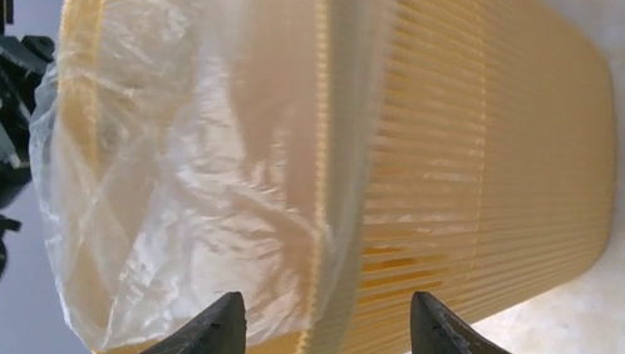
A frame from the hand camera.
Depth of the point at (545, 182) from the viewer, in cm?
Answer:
28.3 cm
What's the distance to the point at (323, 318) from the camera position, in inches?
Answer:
6.8 in
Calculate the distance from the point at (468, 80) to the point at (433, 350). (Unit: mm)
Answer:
146 mm
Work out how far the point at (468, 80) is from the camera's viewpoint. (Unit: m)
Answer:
0.229 m
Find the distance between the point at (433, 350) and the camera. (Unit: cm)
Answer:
11.1 cm
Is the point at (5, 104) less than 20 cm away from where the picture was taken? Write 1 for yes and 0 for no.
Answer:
0
